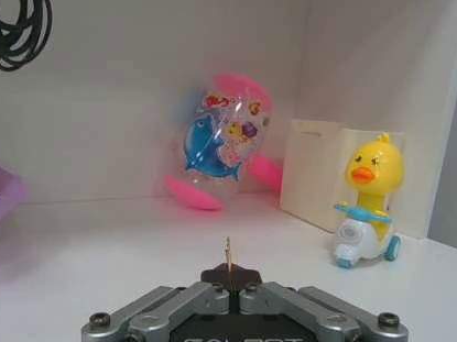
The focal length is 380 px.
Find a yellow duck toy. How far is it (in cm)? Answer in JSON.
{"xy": [374, 166], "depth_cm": 41.7}
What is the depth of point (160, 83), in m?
0.531
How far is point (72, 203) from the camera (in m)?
0.497
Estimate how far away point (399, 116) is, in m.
0.539
